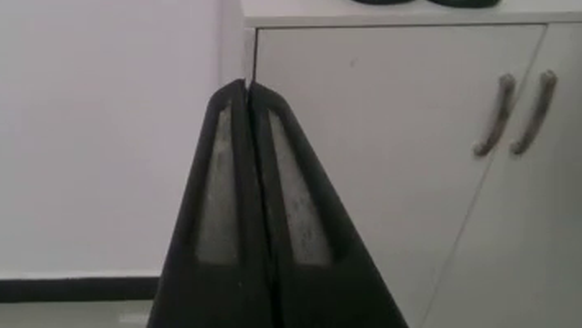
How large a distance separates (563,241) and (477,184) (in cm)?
13.7

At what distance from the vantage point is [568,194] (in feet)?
1.687

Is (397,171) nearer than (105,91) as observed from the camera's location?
Yes

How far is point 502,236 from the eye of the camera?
0.540m

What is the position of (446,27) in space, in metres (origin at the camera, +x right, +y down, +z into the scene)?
(0.102, -0.093, 0.374)

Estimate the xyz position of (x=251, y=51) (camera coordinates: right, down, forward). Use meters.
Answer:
(-0.027, -0.074, 0.348)

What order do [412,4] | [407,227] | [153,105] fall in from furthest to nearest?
[153,105] > [407,227] > [412,4]

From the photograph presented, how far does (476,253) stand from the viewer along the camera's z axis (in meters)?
0.552

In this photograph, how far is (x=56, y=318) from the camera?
807 mm

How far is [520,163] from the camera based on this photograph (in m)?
0.477

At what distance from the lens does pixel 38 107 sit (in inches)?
23.71

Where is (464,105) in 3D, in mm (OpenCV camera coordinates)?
(127, -45, 423)

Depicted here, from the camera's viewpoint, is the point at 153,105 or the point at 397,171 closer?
the point at 397,171

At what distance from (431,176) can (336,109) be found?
117 mm

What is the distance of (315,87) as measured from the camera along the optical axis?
38.0 centimetres

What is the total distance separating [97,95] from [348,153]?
336mm

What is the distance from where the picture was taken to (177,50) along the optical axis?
593mm

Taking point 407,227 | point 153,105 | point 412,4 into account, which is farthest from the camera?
point 153,105

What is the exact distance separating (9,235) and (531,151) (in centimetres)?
66.2

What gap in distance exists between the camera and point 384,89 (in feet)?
1.298

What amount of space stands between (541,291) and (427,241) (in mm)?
170

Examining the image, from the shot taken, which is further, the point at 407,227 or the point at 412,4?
the point at 407,227

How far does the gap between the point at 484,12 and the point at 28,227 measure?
0.640m
